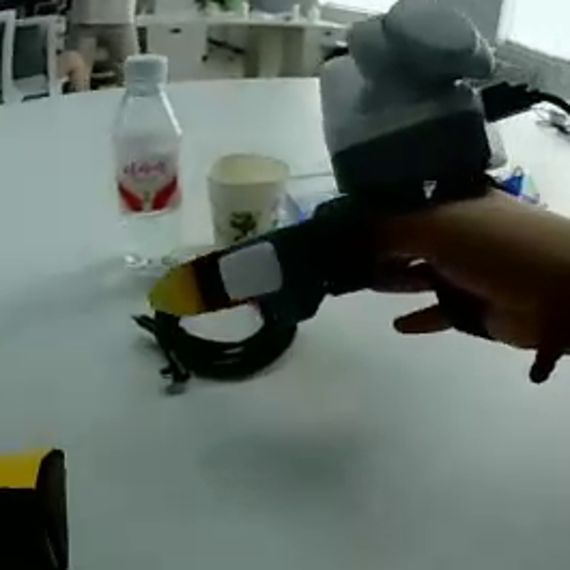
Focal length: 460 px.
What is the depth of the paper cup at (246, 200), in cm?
37.2
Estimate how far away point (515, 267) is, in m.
0.147
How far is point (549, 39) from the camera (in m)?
2.294
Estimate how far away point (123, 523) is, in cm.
18.8
